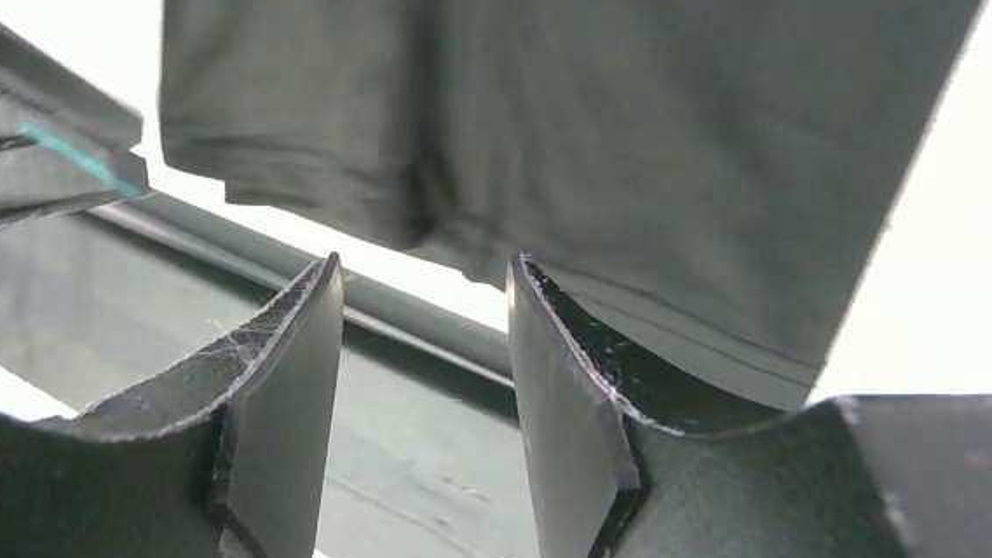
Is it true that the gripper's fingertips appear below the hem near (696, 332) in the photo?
no
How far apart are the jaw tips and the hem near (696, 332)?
~98 millimetres
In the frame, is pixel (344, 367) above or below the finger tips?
below
